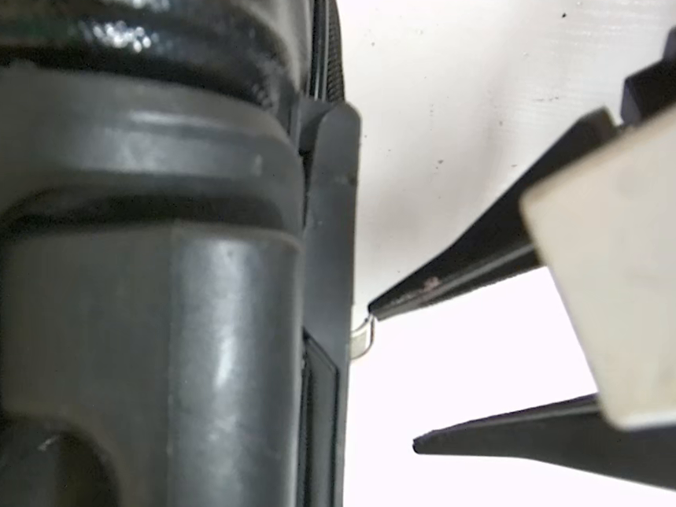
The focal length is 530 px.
how much behind the spot at pixel (152, 49) is the spot at pixel (427, 120)
In cm, please. No need to be exact. Reply in plain English. -> Something like 22 centimeters.
Depth to the spot at pixel (430, 163), please. In cm, please. No need to be exact. Reply in plain English. -> I'd say 29 centimeters.
What's the camera's distance to the spot at pixel (404, 90)? In cm, please. No need to be exact. Reply in plain English. -> Looks like 29 centimeters.
